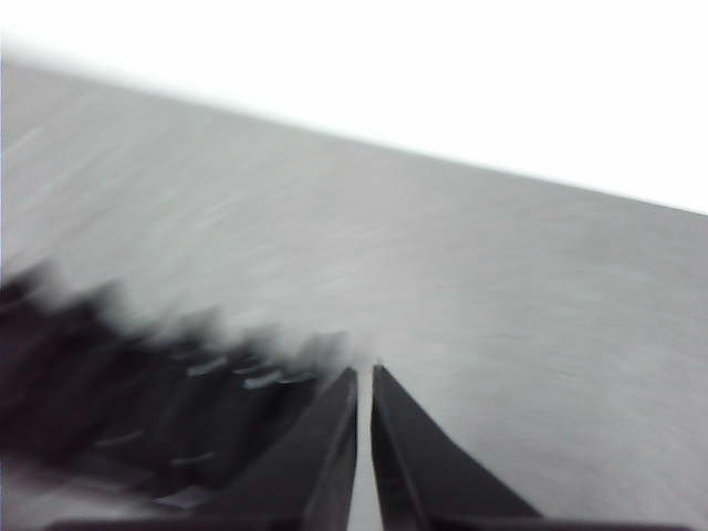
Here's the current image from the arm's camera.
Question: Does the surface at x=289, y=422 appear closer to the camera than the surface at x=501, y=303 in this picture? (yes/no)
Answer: yes

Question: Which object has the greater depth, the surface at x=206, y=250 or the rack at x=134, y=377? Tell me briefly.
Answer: The surface at x=206, y=250 is the more distant one.

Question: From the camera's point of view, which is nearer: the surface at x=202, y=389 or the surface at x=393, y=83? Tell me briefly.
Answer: The closer one is the surface at x=202, y=389.

